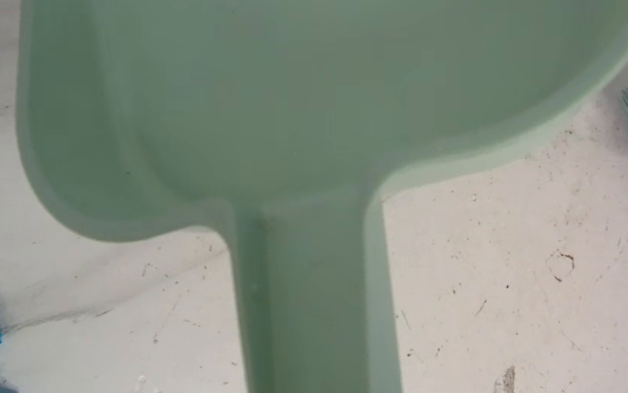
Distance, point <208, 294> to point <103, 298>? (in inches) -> Best guess: 2.0 in.
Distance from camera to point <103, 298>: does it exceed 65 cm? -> No.
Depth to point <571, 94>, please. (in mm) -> It's 76 mm away.
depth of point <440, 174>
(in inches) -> The camera is 3.3 in from point <440, 174>.
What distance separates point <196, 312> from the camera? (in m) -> Estimated at 0.275 m.
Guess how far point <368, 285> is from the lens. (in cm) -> Point <368, 285> sits about 7.9 cm away.
